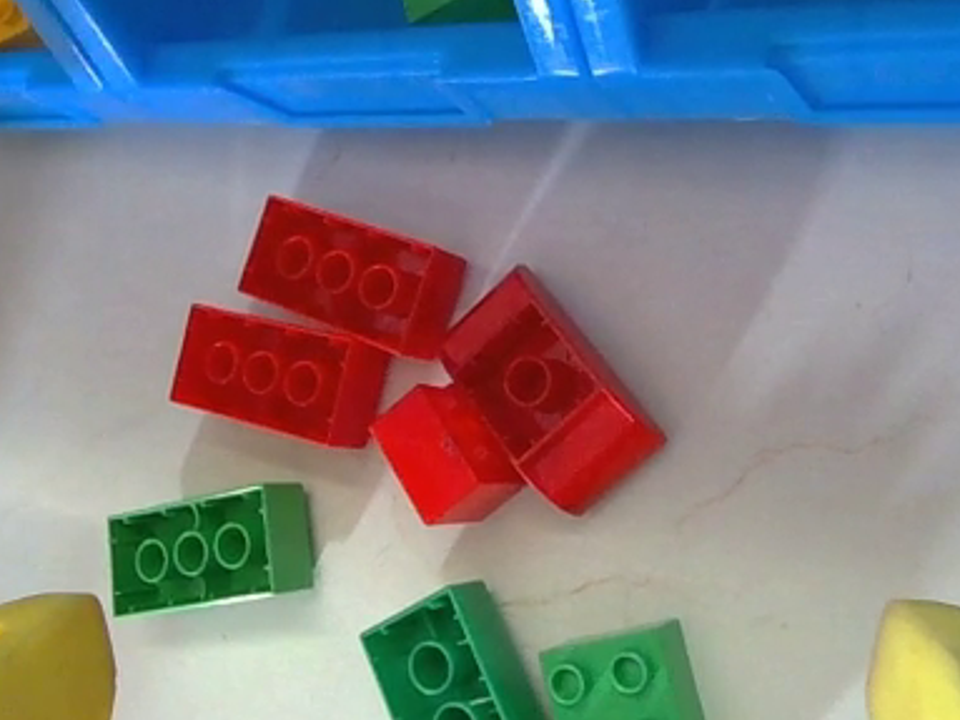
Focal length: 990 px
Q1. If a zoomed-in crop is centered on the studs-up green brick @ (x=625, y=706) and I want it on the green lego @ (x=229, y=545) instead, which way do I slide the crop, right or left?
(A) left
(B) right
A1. A

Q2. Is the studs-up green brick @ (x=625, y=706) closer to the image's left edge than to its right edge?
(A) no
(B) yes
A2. A

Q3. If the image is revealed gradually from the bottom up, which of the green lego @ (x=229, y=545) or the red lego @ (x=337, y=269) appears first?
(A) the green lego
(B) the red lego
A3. A

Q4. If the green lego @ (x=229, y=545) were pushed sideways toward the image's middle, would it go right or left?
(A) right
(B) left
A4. A

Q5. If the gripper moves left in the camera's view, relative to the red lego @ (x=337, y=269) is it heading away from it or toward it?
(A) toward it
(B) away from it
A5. A

